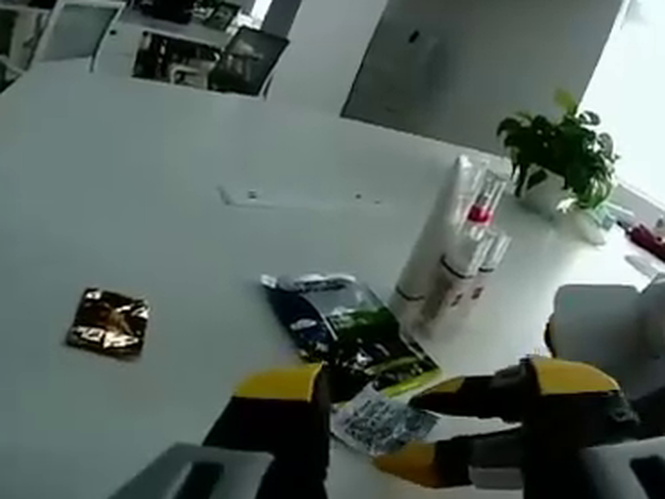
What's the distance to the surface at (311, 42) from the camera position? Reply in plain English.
The photo places the surface at (311, 42) at a depth of 2.60 m.
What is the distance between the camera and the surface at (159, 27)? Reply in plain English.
From the viewpoint of this photo, the surface at (159, 27) is 1.94 m away.
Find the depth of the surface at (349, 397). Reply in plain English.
The distance from the camera to the surface at (349, 397) is 0.28 m.
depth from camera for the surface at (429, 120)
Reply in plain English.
Along the camera's viewing axis, the surface at (429, 120) is 3.06 m out.
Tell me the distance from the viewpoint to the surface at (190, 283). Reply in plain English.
Along the camera's viewing axis, the surface at (190, 283) is 0.34 m out.
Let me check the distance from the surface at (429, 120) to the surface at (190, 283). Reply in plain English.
The distance from the surface at (429, 120) to the surface at (190, 283) is 3.11 m.
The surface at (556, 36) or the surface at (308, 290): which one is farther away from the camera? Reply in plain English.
Between the surface at (556, 36) and the surface at (308, 290), the one lying at greater depth is the surface at (556, 36).
